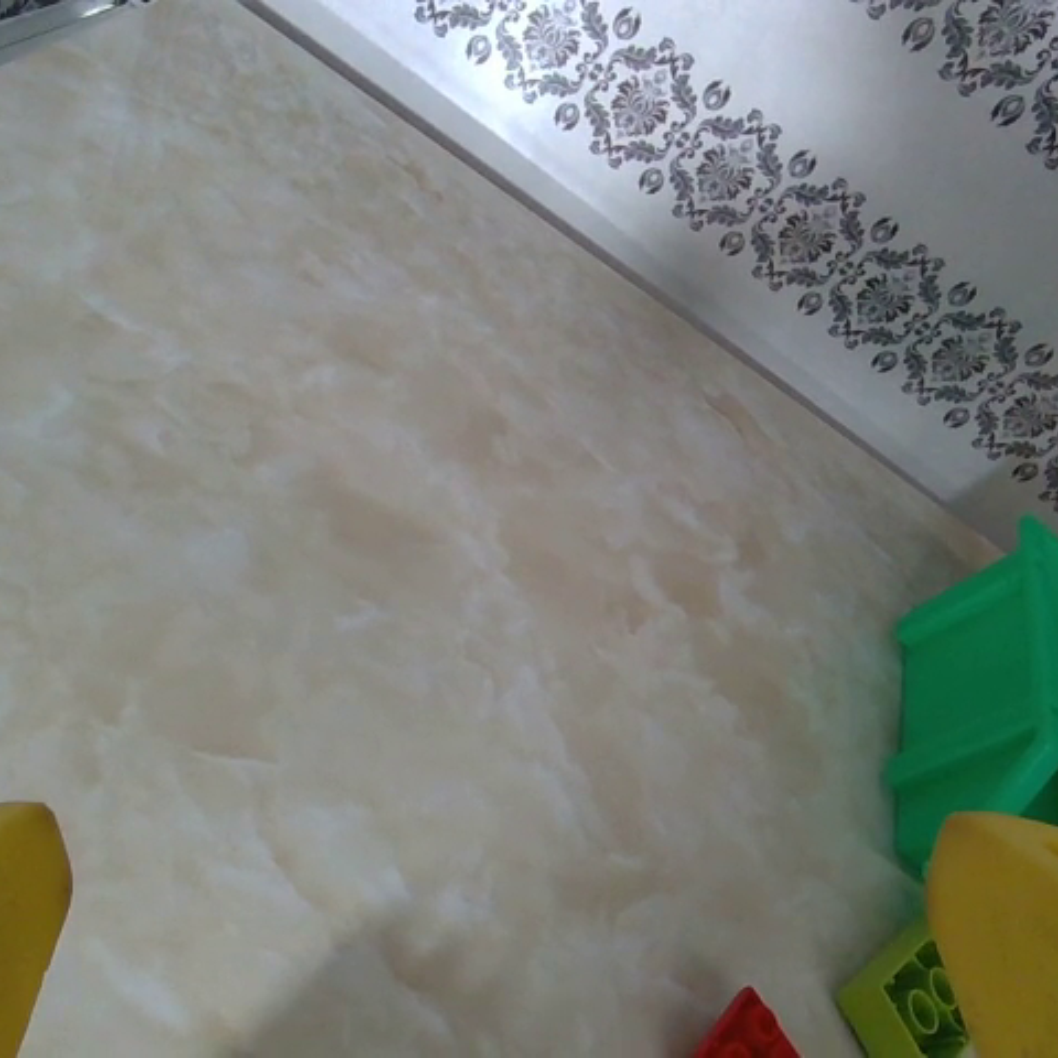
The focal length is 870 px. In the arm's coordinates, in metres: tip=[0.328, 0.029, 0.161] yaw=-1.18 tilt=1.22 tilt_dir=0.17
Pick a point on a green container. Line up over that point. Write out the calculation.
Green container: at (1056, 706)
Going straight down, the gripper lands: below the picture
Error right in the picture ~ 0.277 m
Error up in the picture ~ 0.124 m
Picture right, in the arm's axes = (cos(yaw), sin(yaw)) = (cos(-1.18), sin(-1.18)) = (0.381, -0.925)
Picture up, in the arm's axes = (-sin(yaw), cos(yaw)) = (0.925, 0.381)
Move = error right * picture right + error up * picture up = 0.277 * (0.381, -0.925) + 0.124 * (0.925, 0.381) = (0.220, -0.209) m
Target = tip + move = (0.328, 0.029) + (0.220, -0.209) = (0.548, -0.180) m
Length of the move = sqrt(0.220**2 + (-0.209)**2) = 0.303 m
Lined up to begin with (within 0.02 m)? 0.303 >= 0.02, so no
